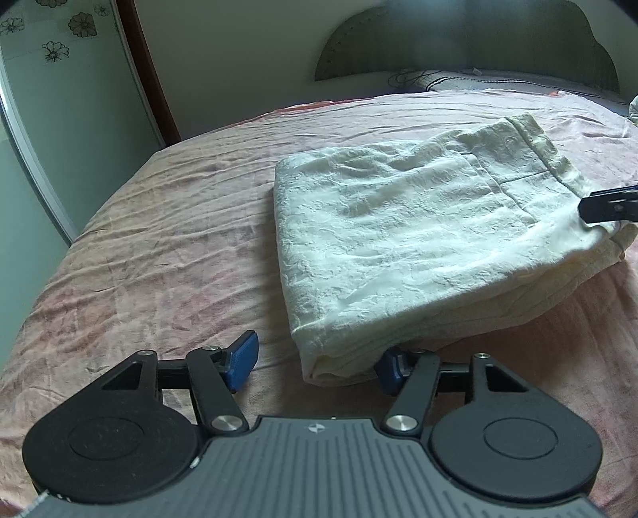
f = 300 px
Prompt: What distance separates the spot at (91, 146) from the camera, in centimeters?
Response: around 73.9 centimeters

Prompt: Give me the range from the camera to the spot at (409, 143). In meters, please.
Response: around 0.269 meters

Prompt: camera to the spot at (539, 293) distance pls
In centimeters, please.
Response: around 13.1 centimeters

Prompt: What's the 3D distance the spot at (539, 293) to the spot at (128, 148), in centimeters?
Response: around 132.4 centimeters

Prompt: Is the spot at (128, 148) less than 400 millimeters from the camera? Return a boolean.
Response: false

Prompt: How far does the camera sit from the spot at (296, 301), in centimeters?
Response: around 15.6 centimeters

